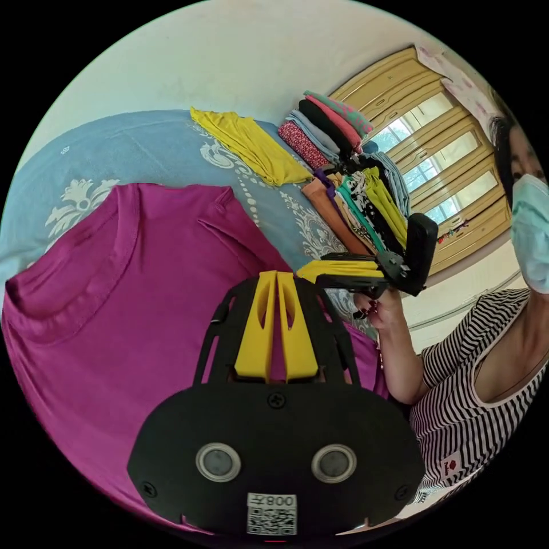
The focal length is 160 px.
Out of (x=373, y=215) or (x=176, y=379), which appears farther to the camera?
(x=373, y=215)

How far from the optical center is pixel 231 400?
46mm

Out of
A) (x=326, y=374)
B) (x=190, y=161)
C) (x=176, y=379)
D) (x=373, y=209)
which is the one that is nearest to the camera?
(x=326, y=374)

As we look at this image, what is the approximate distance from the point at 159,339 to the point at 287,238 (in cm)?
37.2

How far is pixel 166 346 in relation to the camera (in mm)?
180

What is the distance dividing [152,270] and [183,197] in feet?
0.515

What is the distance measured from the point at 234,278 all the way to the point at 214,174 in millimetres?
303

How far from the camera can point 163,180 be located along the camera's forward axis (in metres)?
0.256

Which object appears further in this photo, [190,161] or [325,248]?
[325,248]

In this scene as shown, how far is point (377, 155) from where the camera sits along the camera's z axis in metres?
0.765

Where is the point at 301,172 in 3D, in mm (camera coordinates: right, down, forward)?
(121, -522, 675)

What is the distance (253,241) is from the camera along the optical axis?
0.336m

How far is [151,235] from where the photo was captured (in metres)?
0.214

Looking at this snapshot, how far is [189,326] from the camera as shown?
8.27 inches

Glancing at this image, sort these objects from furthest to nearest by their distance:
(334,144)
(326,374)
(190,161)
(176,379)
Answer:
(334,144)
(190,161)
(176,379)
(326,374)

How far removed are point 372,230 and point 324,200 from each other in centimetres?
23.4

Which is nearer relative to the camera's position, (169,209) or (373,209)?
(169,209)

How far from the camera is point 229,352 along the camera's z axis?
69 millimetres

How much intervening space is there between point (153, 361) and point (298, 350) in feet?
0.686

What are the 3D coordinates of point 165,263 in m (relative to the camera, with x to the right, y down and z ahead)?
(-0.176, -0.026, 0.220)

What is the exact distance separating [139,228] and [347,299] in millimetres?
577

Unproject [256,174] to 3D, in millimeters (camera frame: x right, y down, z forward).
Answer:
(-67, -359, 479)

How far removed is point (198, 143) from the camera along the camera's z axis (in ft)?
1.201
